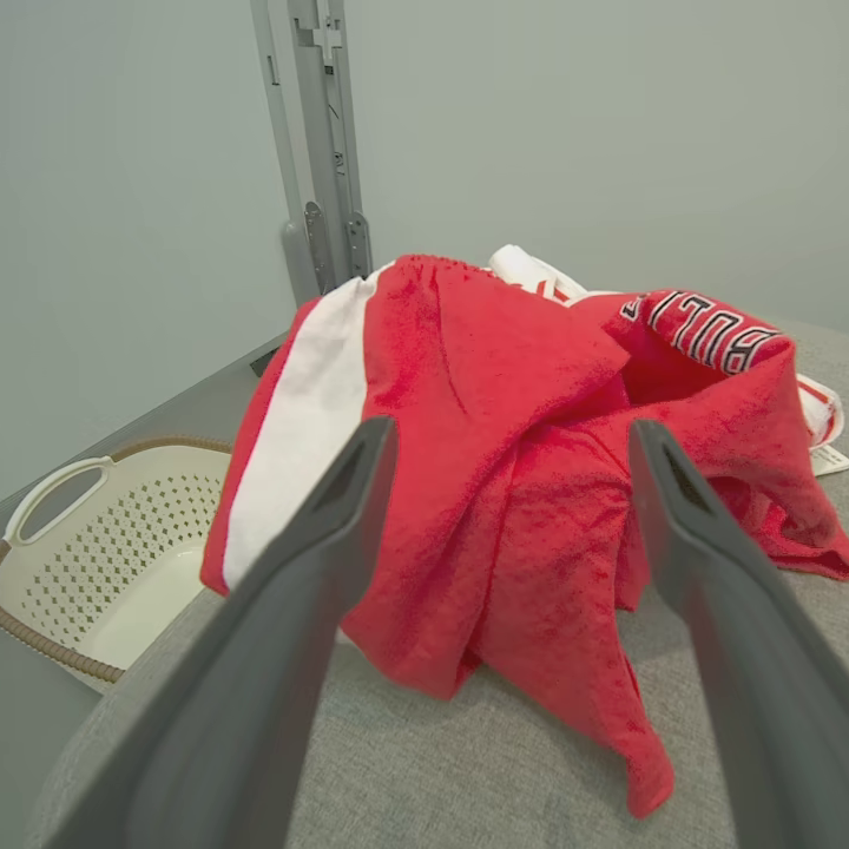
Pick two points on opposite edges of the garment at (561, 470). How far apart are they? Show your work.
Real size ~ 15.6 cm
Edge pixels: (440, 698), (657, 292)
Apparent size = sqrt((657 - 440)**2 + (698 - 292)**2) = 460 px
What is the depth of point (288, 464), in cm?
19.0
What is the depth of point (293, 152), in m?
0.813
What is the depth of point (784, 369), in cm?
16.2
